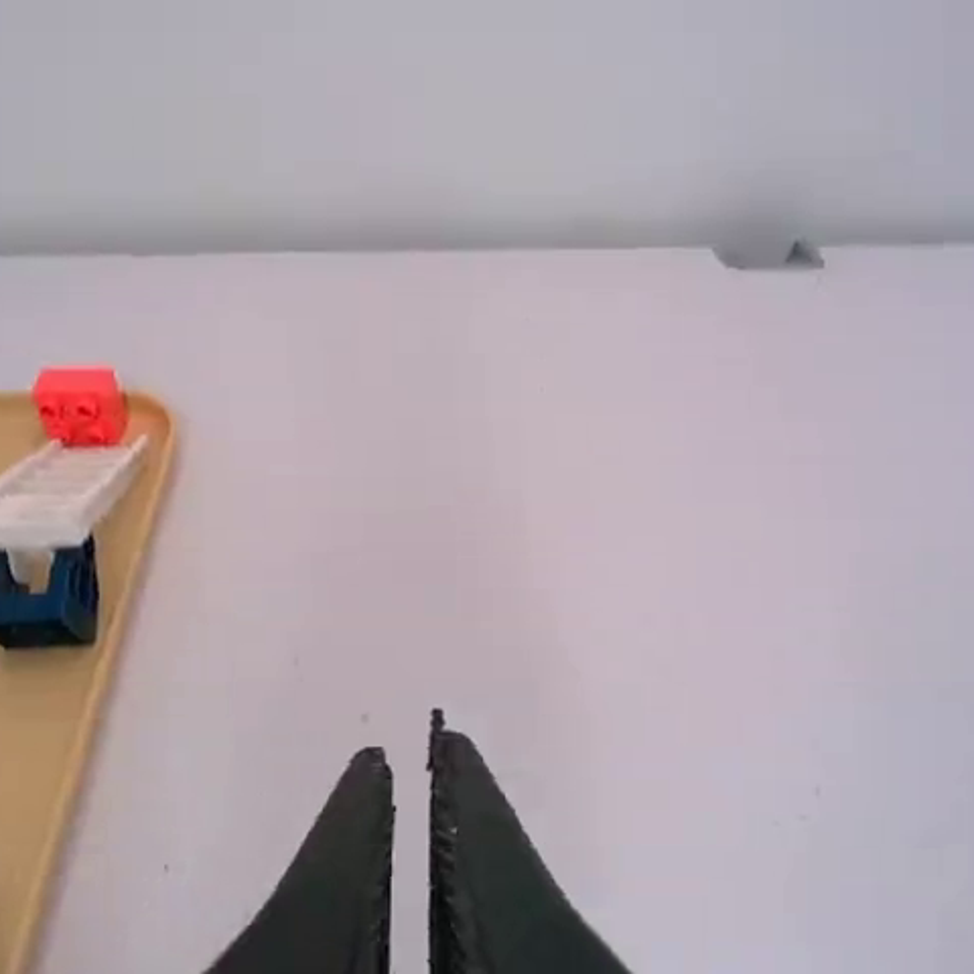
Along the gripper's pointing direction, how far is the fingertip plane from the dark blue block in cm?
Answer: 15.1 cm
Is the dark blue block left or right of the gripper, and by how much in cm?
Answer: 12.5 cm left
